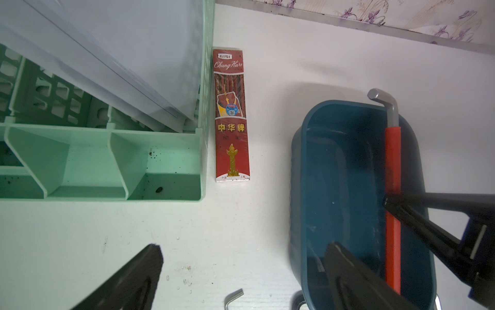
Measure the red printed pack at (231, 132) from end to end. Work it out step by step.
Real span ~ 19.2 cm
Edges: (229, 50), (233, 180)
Apparent span = sqrt((233 - 229)**2 + (180 - 50)**2) = 130 px
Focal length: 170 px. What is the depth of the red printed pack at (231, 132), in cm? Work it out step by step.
Depth = focal length * real span / apparent span = 170 * 19.2 / 130 = 25.1 cm
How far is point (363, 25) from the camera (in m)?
0.374
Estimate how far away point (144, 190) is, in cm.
23.3
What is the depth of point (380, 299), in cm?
6.0
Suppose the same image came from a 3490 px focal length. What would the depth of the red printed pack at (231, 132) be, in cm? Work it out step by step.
Depth = focal length * real span / apparent span = 3490 * 19.2 / 130 = 515.4 cm
